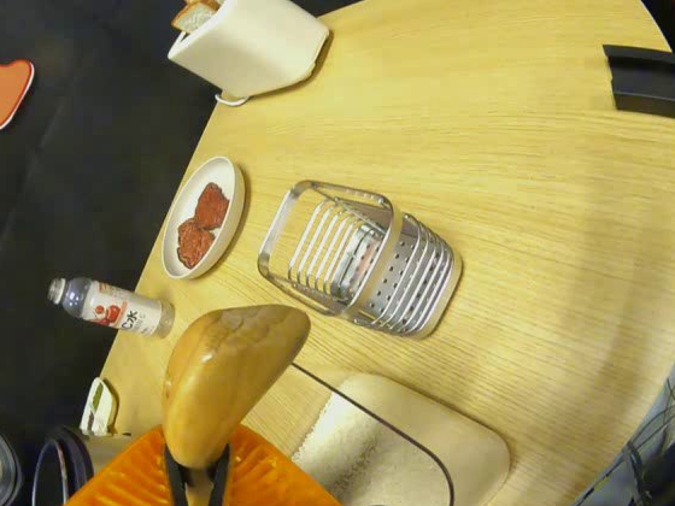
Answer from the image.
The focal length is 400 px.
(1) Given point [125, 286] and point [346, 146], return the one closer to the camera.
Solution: point [346, 146]
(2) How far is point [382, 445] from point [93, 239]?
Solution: 671 millimeters
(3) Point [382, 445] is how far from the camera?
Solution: 229 millimeters
